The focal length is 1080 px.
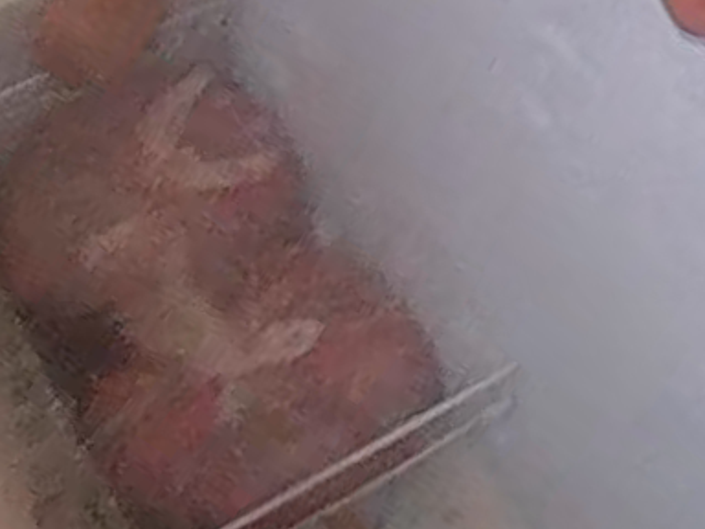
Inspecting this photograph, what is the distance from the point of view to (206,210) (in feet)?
2.367

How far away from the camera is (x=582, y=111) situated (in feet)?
1.545

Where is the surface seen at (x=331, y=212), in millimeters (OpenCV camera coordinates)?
(-15, -35, 733)

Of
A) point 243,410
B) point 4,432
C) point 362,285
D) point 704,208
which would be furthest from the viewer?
point 362,285

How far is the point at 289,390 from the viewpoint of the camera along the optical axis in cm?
66.4

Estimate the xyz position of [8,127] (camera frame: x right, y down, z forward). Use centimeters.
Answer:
(-22.4, -9.0, 68.4)

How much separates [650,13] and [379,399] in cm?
34.4

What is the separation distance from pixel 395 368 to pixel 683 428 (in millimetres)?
201

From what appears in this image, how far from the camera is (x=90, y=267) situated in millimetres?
687

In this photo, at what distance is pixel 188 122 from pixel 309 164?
88 millimetres

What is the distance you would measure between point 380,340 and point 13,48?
0.994 feet

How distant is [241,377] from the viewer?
0.662 metres

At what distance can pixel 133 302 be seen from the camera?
687 mm

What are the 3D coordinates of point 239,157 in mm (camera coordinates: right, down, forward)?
(-78, -74, 737)

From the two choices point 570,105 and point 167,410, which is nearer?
point 570,105

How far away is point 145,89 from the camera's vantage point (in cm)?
72.6

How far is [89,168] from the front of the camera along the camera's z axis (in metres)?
0.705

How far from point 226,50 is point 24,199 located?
17.4 cm

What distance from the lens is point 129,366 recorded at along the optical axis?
2.188 feet

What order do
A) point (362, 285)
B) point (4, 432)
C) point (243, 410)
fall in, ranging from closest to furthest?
1. point (4, 432)
2. point (243, 410)
3. point (362, 285)

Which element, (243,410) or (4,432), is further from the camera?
(243,410)

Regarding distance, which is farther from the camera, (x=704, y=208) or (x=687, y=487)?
(x=687, y=487)

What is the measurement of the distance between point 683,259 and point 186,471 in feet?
1.008
